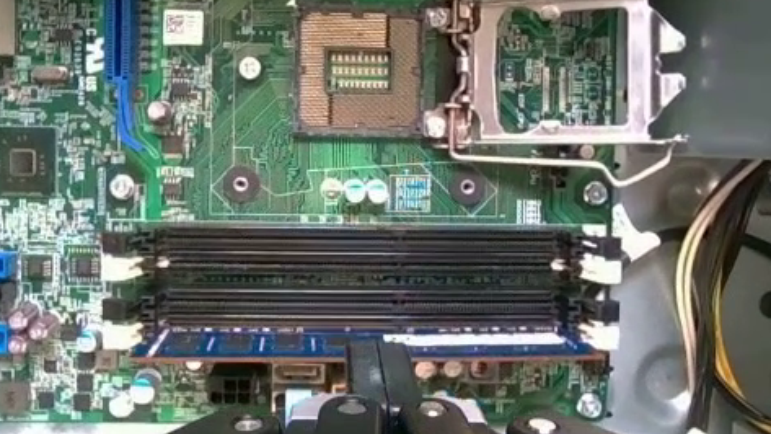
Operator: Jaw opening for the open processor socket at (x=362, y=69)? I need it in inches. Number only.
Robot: 1.6
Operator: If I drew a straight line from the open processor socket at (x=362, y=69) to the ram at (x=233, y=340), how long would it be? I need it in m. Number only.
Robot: 0.095
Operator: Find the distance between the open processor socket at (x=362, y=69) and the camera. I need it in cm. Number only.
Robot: 21.3
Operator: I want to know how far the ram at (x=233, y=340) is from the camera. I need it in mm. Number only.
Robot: 198
